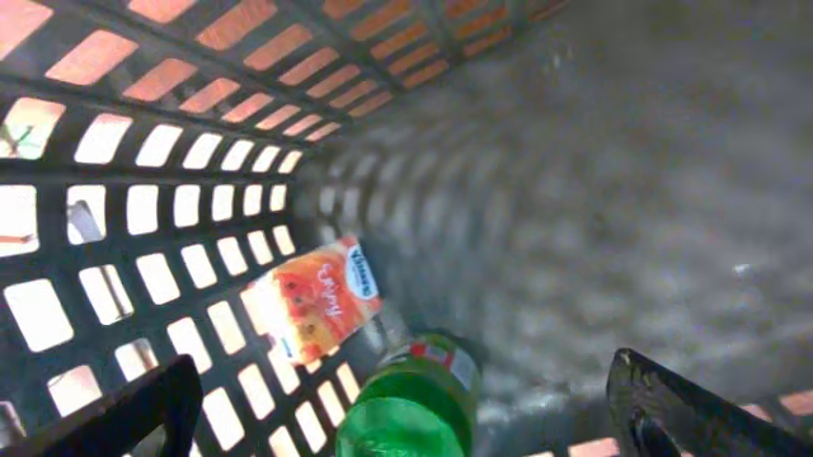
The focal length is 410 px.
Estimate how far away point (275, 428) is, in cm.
20.4
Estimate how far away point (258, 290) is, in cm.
21.8
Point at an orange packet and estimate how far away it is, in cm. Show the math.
Pixel: (314, 296)
Edges: (294, 259), (346, 338)
Size in the image = √((346 - 294)² + (338 - 259)²) = 95 px
Real size ≈ 5.5 cm
Depth = focal length · real size / size in the image = 410 · 5.5 / 95 = 23.7 cm
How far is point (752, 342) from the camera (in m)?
0.22
